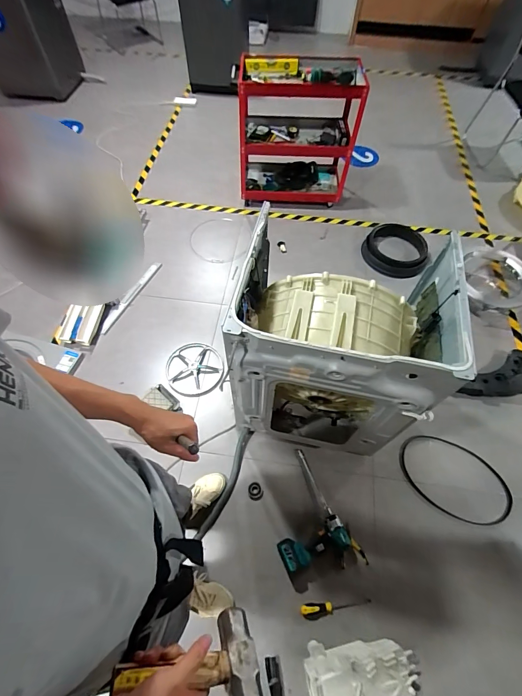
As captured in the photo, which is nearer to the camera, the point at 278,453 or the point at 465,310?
the point at 465,310

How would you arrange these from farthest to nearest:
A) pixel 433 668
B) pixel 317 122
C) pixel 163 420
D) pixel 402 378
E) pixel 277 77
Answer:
pixel 317 122 → pixel 277 77 → pixel 433 668 → pixel 402 378 → pixel 163 420

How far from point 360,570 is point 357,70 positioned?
7.113 ft

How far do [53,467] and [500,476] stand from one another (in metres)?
1.652

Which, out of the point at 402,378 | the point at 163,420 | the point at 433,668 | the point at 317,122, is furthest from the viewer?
the point at 317,122

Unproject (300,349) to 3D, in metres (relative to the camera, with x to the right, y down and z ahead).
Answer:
(0.093, 0.004, 0.798)

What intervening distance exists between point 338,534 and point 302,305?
2.785 feet

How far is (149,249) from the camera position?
201.1 centimetres

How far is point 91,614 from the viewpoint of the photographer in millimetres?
325

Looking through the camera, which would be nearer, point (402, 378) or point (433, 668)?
point (402, 378)

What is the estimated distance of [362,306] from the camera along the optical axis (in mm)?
918

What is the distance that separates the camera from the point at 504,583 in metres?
1.164

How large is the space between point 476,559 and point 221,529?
0.928 m

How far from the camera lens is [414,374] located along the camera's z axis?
78.7 cm

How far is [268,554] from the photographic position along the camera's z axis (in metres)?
1.225

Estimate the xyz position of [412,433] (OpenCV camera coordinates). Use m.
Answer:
(0.650, 0.366, 1.443)

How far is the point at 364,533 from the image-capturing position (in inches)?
49.98

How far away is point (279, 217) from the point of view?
2.157 meters

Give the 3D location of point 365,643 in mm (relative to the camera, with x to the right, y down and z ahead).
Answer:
(332, 939, 1068)

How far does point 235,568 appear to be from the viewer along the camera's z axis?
119.3 cm

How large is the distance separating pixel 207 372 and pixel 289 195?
1.298 m

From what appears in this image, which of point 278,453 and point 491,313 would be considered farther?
point 491,313

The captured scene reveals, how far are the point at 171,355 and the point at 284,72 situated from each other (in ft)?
5.008
